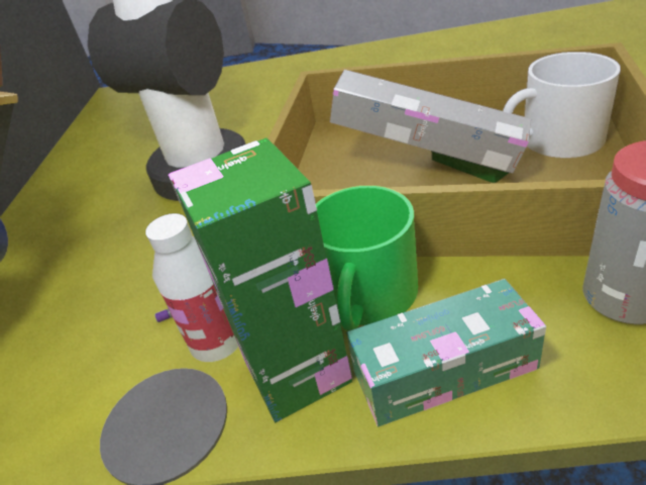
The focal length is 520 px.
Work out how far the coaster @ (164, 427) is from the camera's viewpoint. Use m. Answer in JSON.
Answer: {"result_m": 0.401}
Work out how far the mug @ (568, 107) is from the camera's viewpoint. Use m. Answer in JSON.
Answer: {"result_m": 0.554}
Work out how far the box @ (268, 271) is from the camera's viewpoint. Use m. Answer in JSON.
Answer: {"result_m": 0.312}
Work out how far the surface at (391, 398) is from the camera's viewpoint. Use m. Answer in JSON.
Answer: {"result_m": 0.360}
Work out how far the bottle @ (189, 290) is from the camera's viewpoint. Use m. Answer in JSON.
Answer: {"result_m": 0.396}
